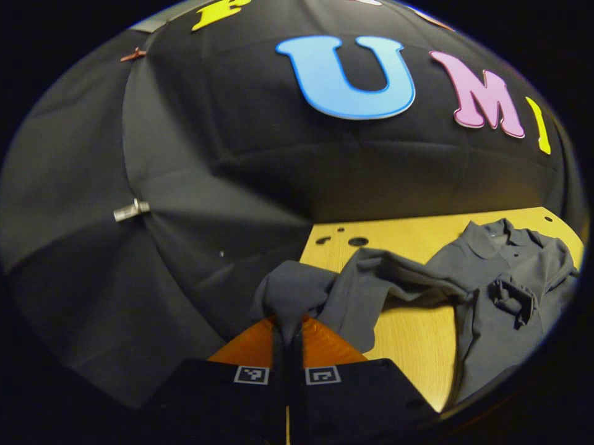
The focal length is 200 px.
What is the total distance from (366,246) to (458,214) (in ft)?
1.246

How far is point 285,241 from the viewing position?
59.3 centimetres

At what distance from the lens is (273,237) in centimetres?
58.0

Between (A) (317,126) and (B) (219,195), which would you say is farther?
(B) (219,195)

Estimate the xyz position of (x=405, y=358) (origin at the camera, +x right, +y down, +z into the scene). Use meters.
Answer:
(0.134, 0.184, 0.156)

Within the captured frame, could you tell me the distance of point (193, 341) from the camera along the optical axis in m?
0.444

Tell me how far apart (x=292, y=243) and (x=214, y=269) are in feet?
0.830

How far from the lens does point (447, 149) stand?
0.379 meters

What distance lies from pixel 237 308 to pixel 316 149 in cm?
57.1

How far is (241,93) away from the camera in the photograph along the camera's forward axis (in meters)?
0.371

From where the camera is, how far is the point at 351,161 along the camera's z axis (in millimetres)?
462

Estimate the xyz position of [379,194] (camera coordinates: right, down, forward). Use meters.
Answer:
(0.229, -0.089, 0.510)

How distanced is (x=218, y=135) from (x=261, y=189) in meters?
0.210

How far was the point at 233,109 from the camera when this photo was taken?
0.397 meters

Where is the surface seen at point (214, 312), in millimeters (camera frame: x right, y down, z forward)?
(-256, 319, 521)

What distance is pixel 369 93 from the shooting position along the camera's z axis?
1.095ft

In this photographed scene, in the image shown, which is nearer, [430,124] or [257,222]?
[430,124]

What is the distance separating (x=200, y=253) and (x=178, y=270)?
0.087 metres

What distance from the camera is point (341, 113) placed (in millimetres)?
377

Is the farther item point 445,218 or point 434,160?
point 445,218

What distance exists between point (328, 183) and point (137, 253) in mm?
555
